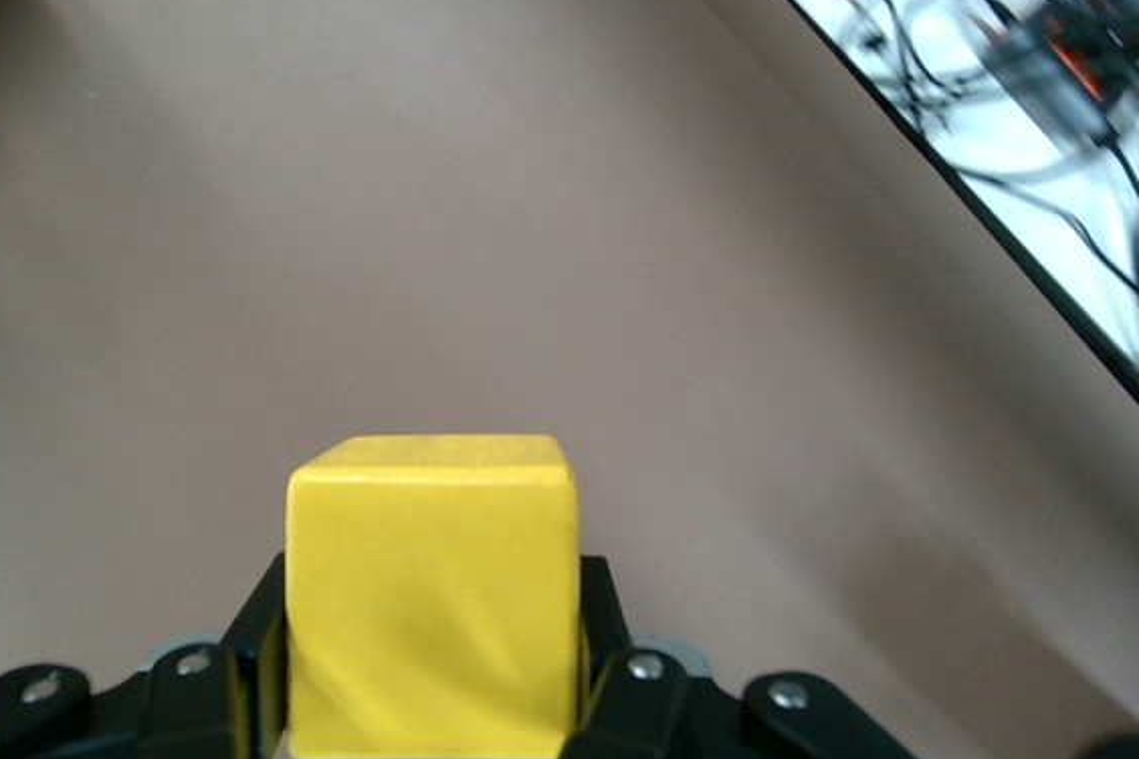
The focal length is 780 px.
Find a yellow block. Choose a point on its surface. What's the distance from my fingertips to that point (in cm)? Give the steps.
Where the fingertips would meet: at (446, 598), depth ≈ 16.4 cm
Yellow block: at (433, 544), depth ≈ 13.6 cm
Ahead = object depth - fingertip depth = 13.6 - 16.4 = -2.8 cm
Right of the fingertips ≈ 0.0 cm
Down from the fingertips ≈ -2.0 cm
Straight-line distance = sqrt(ahead^2 + right^2 + down^2) = sqrt((-2.8)^2 + 0.0^2 + (-2.0)^2) = 3.4 cm
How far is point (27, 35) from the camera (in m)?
0.564
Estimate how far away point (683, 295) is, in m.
0.564
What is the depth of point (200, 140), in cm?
56.6
